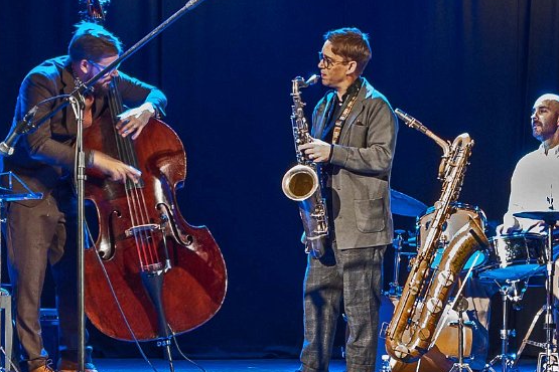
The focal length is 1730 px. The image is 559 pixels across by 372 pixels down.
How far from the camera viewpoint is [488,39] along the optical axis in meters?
13.0

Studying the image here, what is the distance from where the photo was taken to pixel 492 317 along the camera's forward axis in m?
13.0

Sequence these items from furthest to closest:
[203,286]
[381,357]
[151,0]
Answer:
[151,0]
[381,357]
[203,286]

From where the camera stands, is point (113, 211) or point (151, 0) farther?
point (151, 0)

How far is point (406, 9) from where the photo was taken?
1295 cm

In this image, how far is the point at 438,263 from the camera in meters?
9.19

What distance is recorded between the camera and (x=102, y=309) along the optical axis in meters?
8.06

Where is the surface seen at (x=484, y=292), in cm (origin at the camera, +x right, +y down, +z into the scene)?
(126, 65, 1060)

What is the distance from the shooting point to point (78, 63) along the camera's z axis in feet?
28.9

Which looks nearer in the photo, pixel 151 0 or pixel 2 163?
pixel 2 163

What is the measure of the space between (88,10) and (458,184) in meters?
2.09

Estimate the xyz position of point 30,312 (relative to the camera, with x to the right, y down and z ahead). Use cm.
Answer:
(-127, 65, 883)

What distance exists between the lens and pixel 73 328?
914cm

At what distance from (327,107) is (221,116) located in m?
3.90

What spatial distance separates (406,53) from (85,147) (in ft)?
16.4

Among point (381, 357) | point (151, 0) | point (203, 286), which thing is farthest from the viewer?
point (151, 0)

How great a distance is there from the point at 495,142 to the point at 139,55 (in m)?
2.75

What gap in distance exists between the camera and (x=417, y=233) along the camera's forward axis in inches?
389

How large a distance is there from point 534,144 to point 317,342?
478 centimetres

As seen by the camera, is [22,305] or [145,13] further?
[145,13]

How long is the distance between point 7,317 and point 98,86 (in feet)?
4.14

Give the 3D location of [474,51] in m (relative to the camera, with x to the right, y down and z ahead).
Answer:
(1.47, -1.01, 13.01)

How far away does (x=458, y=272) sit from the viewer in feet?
28.0
